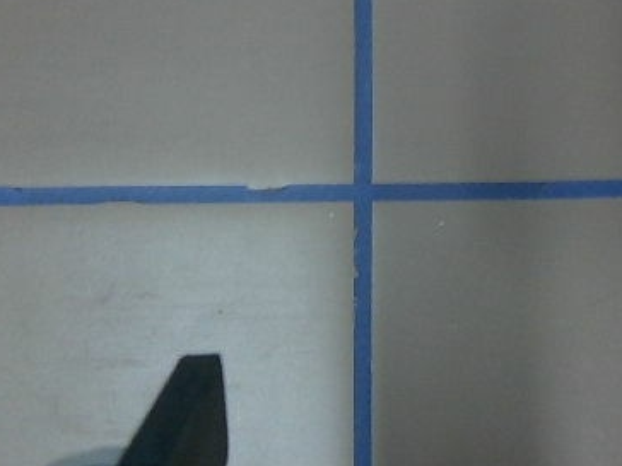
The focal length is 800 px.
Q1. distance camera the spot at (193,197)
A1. 445 mm

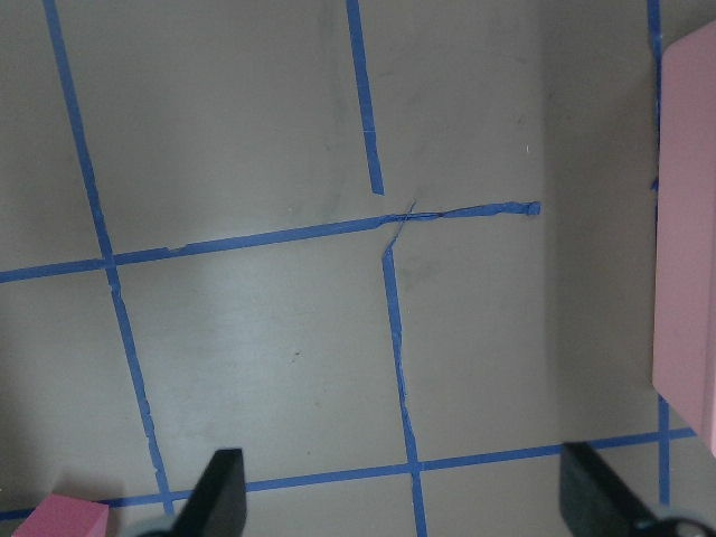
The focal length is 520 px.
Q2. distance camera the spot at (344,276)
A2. 457 mm

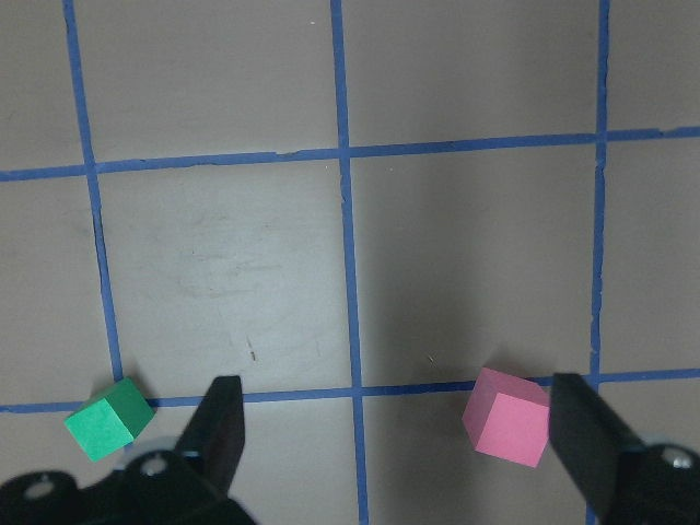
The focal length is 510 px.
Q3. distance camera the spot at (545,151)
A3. 473 mm

